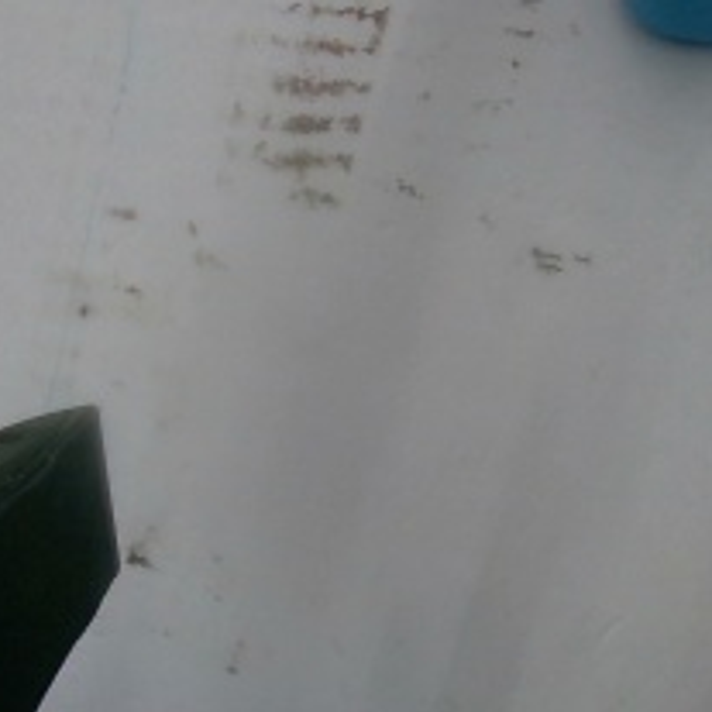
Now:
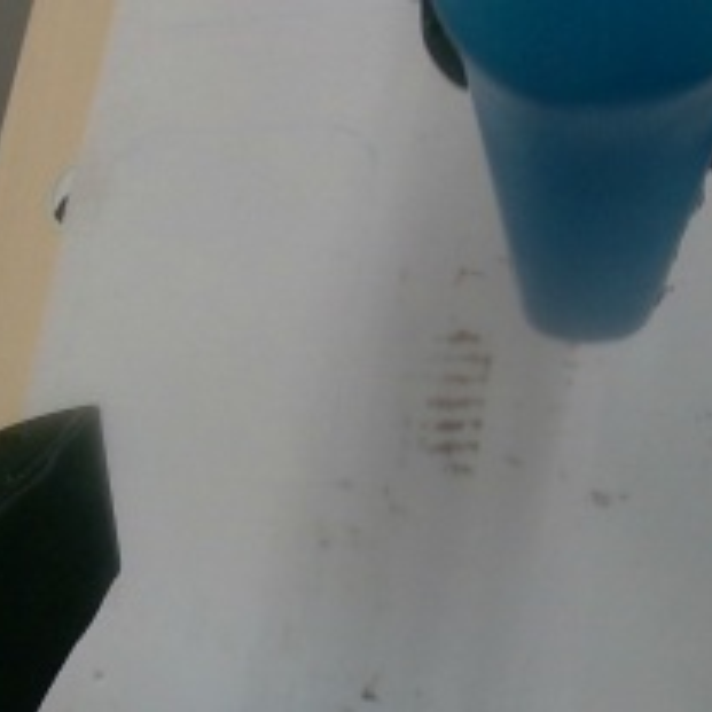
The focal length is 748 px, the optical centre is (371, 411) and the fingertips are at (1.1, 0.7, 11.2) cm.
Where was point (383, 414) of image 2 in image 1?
[198, 100]
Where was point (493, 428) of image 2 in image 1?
[379, 133]
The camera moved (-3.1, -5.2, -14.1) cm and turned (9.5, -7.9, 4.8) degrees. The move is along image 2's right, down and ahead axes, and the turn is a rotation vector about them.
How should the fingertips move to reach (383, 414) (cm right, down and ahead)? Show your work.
Same point in image 1: (198, 100)
Lens distortion: small
Corrected for the turn = (198, 100) rotated by (-9.5, 7.9, -4.8) degrees = (292, 253)
Parallax in y = 253 − 414 = -161 px
Pixels from centre = 253 − 411 = -158 px
Depth = (focal length × move down − pixels from centre × move ahead) / parallax = (748 × (-5.2) − (-158) × (-14.1)) / (-161) = (-3889.6 − 2227.8) / (-161) = -6117.4 / (-161) = 38.0 cm
Right of the camera = (x − centre x) × depth / focal length = (383 − 371) × 38.0 / 748 = 0.6 cm
Down from the camera = (y − centre y) × depth / focal length = (414 − 411) × 38.0 / 748 = 0.2 cm
Offset = (right, down, depth) − fingertips = (0.6, 0.2, 38.0) − (1.1, 0.7, 11.2) = (-0.5, -0.5, 26.8) cm
Would the fingertips close on that exact spot? no
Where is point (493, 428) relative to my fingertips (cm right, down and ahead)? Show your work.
Same point in image 1: (379, 133)
Lens distortion: small
Corrected for the turn = (379, 133) rotated by (-9.5, 7.9, -4.8) degrees = (463, 261)
Parallax in y = 261 − 428 = -167 px
Pixels from centre = 261 − 411 = -150 px
Depth = (focal length × move down − pixels from centre × move ahead) / parallax = (748 × (-5.2) − (-150) × (-14.1)) / (-167) = (-3889.6 − 2115) / (-167) = -6004.6 / (-167) = 36.0 cm
Right of the camera = (x − centre x) × depth / focal length = (493 − 371) × 36.0 / 748 = 5.9 cm
Down from the camera = (y − centre y) × depth / focal length = (428 − 411) × 36.0 / 748 = 0.8 cm
Offset = (right, down, depth) − fingertips = (5.9, 0.8, 36.0) − (1.1, 0.7, 11.2) = (4.8, 0.1, 24.8) cm
Would the fingertips close on that exact spot? no
